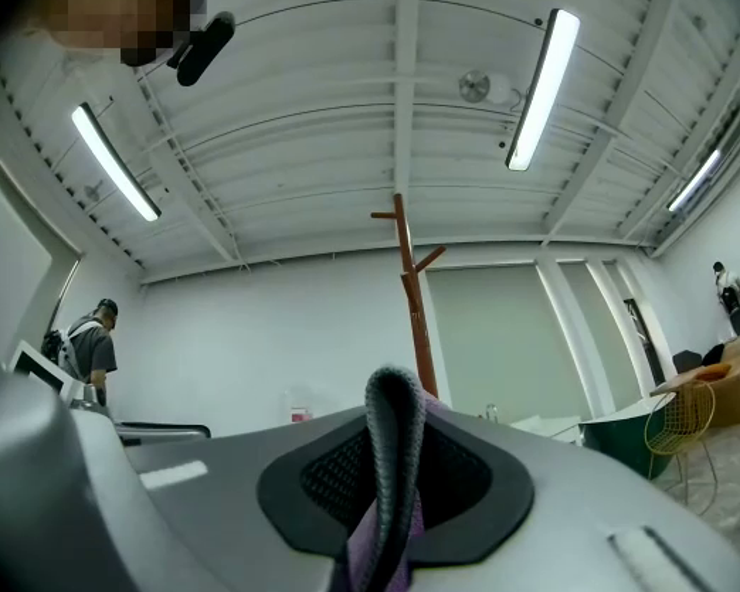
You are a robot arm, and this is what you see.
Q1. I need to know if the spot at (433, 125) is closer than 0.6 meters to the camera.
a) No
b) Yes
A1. a) No

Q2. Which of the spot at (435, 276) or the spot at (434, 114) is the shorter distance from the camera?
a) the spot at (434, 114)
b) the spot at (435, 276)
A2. a) the spot at (434, 114)

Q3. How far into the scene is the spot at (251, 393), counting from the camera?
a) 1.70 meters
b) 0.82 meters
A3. a) 1.70 meters

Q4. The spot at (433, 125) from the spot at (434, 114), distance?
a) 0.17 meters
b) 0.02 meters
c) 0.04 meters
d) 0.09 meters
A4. d) 0.09 meters

